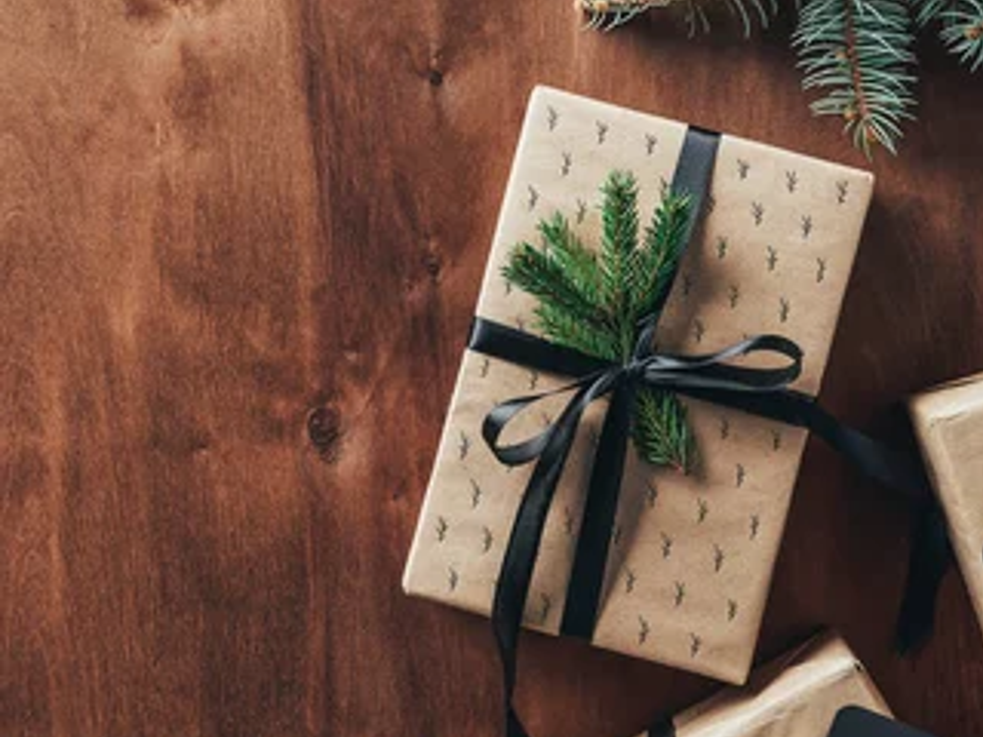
### What's the depth of the patterned gift box near (x=708, y=308) in this frame? A rough figure will do.
84 centimeters

### Width across the patterned gift box near (x=708, y=308), please. A rough figure will do.
14 centimeters

### Longest dimension, the patterned gift box near (x=708, y=308) vs the green fir sprig near (x=612, y=296): which is greater?
the patterned gift box

### Work out how far the green fir sprig near (x=612, y=296) is from the camera's viewpoint. A rough figure will do.
81 centimeters

### What is the distance between the patterned gift box near (x=708, y=308) and the green fir sprig near (x=612, y=296), measured point to point? A rough figure will do.
5 centimeters

